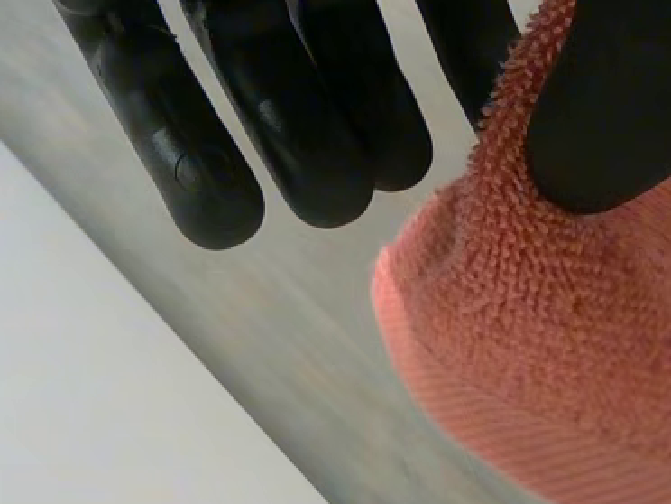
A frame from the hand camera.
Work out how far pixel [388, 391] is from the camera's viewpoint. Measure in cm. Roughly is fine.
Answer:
Looks like 56cm.
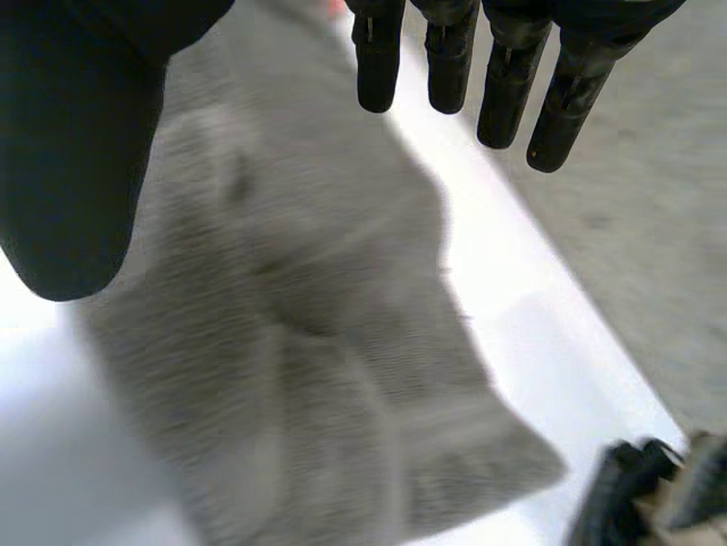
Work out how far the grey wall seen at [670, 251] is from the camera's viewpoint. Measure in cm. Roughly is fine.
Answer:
Looks like 59cm.
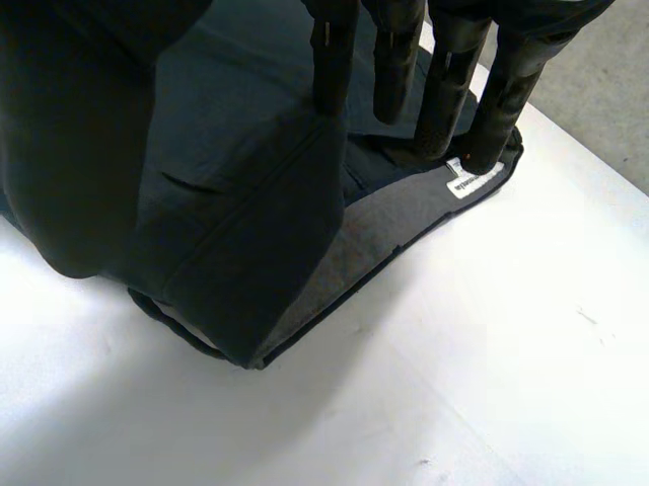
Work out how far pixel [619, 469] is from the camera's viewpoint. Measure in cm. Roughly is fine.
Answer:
Looks like 21cm.
